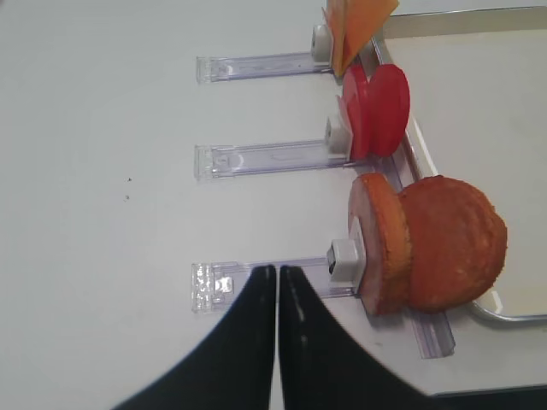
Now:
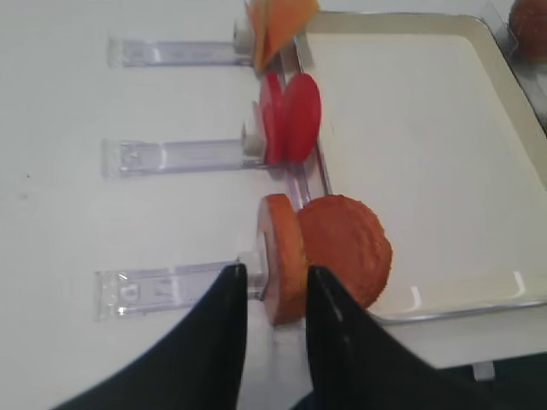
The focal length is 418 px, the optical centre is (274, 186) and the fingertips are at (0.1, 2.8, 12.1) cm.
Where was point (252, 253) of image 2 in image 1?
[346, 240]
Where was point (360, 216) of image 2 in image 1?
[465, 193]
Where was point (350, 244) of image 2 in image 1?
[456, 223]
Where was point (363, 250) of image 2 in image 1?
[473, 228]
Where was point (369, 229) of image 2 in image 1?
[477, 205]
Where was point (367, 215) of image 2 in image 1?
[474, 191]
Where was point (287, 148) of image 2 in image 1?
[375, 139]
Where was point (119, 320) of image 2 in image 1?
[215, 312]
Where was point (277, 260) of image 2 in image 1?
[376, 236]
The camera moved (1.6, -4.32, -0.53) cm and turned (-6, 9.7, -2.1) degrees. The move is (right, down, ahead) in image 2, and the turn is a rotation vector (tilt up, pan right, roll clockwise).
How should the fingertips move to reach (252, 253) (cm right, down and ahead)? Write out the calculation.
In image 1: (346, 240)
Lens distortion: small
Corrected for the turn = (346, 240) rotated by (6, -9.7, 2.1) degrees = (273, 197)
Disparity in y = 197 − 253 = -56 px
Pixels from centre = 197 − 186 = 11 px
Depth = (focal length × move down − pixels from centre × move ahead) / disparity = (418 × (-4.32) − 11 × (-0.53)) / (-56) = (-1805.76 − (-5.83)) / (-56) = -1799.93 / (-56) = 32.1 cm
Right of the camera = (x − centre x) × depth / focal length = (252 − 274) × 32.1 / 418 = -1.7 cm
Down from the camera = (y − centre y) × depth / focal length = (253 − 186) × 32.1 / 418 = 5.1 cm
Offset = (right, down, depth) − fingertips = (-1.7, 5.1, 32.1) − (0.1, 2.8, 12.1) = (-1.8, 2.3, 20.0) cm
Is that point where the fingertips would close? no
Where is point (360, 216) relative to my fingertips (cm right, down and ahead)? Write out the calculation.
In image 1: (465, 193)
Lens distortion: small
Corrected for the turn = (465, 193) rotated by (6, -9.7, 2.1) degrees = (386, 155)
Disparity in y = 155 − 216 = -61 px
Pixels from centre = 155 − 186 = -31 px
Depth = (focal length × move down − pixels from centre × move ahead) / disparity = (418 × (-4.32) − (-31) × (-0.53)) / (-61) = (-1805.76 − 16.43) / (-61) = -1822.19 / (-61) = 29.9 cm
Right of the camera = (x − centre x) × depth / focal length = (360 − 274) × 29.9 / 418 = 6.2 cm
Down from the camera = (y − centre y) × depth / focal length = (216 − 186) × 29.9 / 418 = 2.1 cm
Offset = (right, down, depth) − fingertips = (6.2, 2.1, 29.9) − (0.1, 2.8, 12.1) = (6.1, -0.7, 17.8) cm
Is that point where the fingertips would close? no
